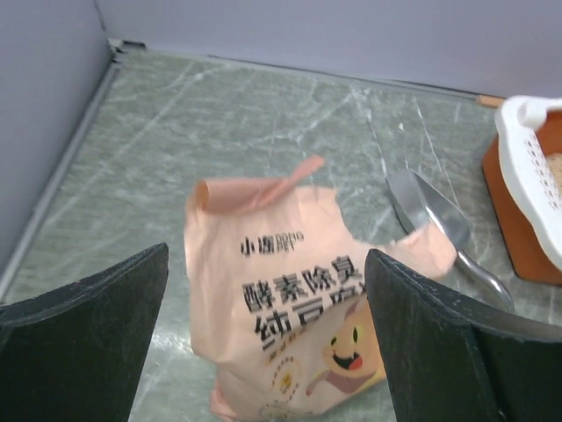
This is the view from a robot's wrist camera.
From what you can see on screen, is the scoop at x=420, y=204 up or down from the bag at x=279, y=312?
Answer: Up.
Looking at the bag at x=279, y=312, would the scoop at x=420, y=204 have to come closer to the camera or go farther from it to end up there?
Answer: Closer.
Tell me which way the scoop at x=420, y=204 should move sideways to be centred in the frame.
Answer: Left.
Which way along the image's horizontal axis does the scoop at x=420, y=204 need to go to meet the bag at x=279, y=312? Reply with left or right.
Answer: Left.
